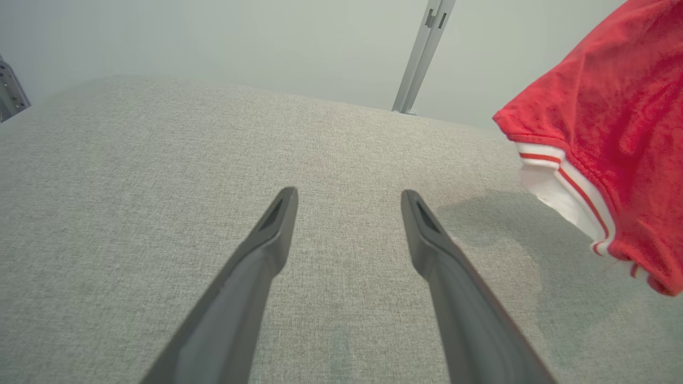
Q: For this image, determine the depth of the spot at (164,84). Answer in a sentence.
A: Seen from the camera, the spot at (164,84) lies at a depth of 0.336 metres.
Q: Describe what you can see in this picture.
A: Two grey gripper fingers are open above a grey fabric-like surface, with a red piece of cloth with white striped trim at the right and a pale wall and metal post behind.
Q: Can you tell how far the garment at (613,122) is from the camera? Answer in a sentence.
A: The z-distance from the camera to the garment at (613,122) is 0.156 metres.
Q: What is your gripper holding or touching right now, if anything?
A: My gripper is open and holds nothing.
Q: How far off is the spot at (269,336) from whoever took this picture? Answer in a sentence.
A: The depth at the spot at (269,336) is 0.147 metres.
Q: Please verify whether the lens is less than 0.04 metres from the spot at (466,274).
A: No.
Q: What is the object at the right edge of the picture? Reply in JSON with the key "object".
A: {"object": "red garment with white striped trim"}
